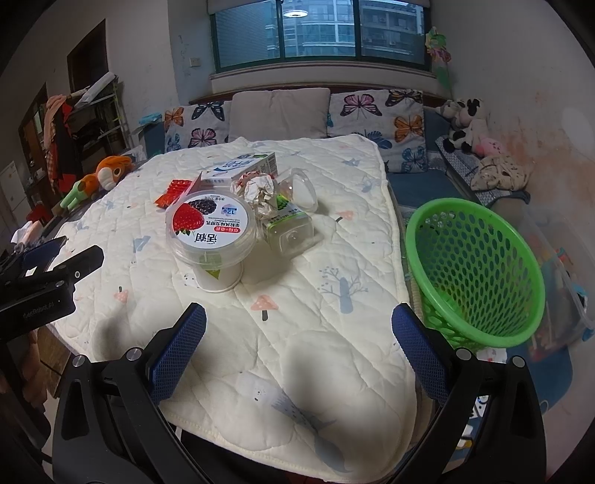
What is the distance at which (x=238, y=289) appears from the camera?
245mm

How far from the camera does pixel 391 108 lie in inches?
39.26

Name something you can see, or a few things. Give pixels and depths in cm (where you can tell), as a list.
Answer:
- milk carton (245, 167)
- green basket (472, 268): 37.2 cm
- clear storage bin (557, 268)
- strawberry lid (212, 231): 19.7 cm
- clear plastic container (293, 227)

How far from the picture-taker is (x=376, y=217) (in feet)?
1.05

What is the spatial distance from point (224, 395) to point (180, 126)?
58.65 inches

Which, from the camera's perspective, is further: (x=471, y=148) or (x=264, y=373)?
(x=471, y=148)

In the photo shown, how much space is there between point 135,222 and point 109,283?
0.16 metres

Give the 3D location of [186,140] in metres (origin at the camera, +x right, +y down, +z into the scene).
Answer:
(-0.703, -0.616, 1.205)

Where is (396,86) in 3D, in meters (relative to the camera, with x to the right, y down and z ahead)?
(0.824, -1.306, 1.495)

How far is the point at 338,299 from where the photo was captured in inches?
8.89

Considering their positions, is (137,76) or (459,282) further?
(137,76)

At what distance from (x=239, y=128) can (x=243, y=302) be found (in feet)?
4.00

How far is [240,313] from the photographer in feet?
0.72

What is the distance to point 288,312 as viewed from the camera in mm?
219

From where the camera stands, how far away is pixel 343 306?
219 mm

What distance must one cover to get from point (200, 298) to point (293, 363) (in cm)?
12.7

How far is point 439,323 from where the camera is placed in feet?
0.70

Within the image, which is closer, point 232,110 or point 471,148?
point 471,148
